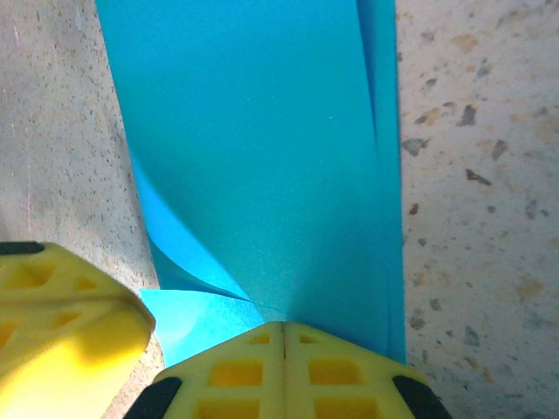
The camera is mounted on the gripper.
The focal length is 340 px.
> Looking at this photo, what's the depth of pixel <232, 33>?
I'd estimate 8.7 centimeters.
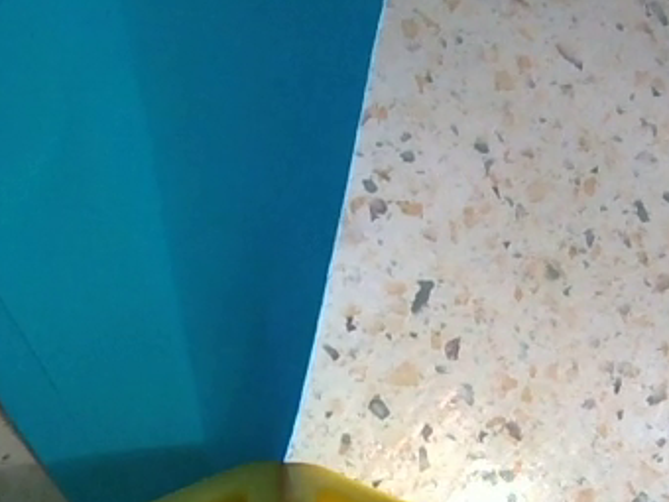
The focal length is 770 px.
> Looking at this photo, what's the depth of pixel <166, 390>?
I'd estimate 9.6 centimeters.
